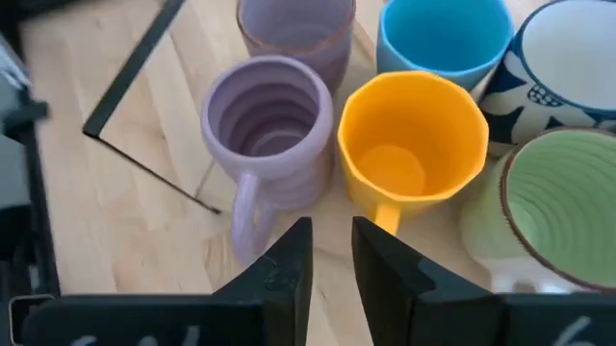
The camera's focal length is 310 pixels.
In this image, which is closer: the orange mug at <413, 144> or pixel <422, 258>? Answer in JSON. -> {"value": "pixel <422, 258>"}
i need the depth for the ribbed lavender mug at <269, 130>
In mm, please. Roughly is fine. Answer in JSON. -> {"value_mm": 263}
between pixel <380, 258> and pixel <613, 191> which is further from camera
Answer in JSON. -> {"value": "pixel <613, 191>"}
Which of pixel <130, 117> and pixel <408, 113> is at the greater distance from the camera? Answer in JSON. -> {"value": "pixel <130, 117>"}
